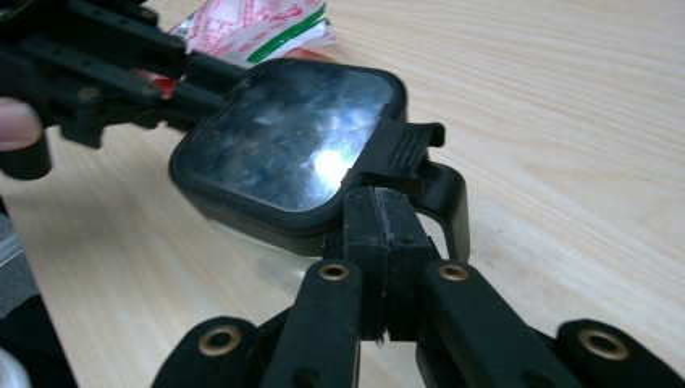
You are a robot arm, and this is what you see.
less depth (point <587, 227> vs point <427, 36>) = Point <587, 227>.
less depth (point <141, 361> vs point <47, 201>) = Point <141, 361>.
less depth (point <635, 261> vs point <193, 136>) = Point <193, 136>.
